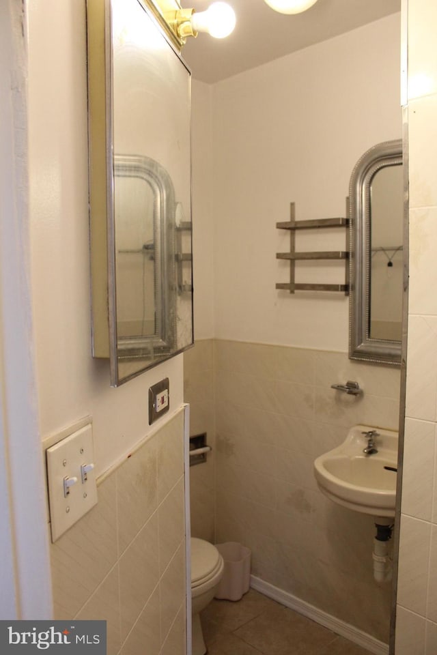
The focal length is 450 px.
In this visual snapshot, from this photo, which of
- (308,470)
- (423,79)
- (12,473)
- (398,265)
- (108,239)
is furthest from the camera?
(308,470)

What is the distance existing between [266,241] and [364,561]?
1.54m

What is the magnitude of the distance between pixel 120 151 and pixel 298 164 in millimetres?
1512

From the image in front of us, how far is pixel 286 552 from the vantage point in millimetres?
2273

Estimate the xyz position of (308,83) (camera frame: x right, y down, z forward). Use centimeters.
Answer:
(40, -110, 203)

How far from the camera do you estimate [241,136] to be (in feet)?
7.53

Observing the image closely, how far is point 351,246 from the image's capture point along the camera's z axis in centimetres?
192

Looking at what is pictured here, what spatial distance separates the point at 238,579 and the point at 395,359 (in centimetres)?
140

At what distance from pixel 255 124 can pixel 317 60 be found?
1.29ft

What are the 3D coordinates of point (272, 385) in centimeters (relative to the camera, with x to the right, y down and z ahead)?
(27, 29, 226)

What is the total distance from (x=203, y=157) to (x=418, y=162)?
57.1 inches

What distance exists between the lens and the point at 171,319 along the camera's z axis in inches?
41.0

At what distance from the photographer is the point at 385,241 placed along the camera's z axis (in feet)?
6.03

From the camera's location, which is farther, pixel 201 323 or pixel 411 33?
pixel 201 323

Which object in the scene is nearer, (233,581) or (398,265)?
(398,265)

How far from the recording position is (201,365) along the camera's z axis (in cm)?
242

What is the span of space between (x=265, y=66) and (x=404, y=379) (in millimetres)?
1717

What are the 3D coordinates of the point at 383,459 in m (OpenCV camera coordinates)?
(0.66, 0.53, 1.82)

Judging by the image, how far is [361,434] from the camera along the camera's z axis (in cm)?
191

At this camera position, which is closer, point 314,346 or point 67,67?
point 67,67

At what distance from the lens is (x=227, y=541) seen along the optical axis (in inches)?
99.6

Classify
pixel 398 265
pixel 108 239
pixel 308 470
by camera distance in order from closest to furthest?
1. pixel 108 239
2. pixel 398 265
3. pixel 308 470

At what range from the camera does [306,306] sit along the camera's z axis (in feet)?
6.94
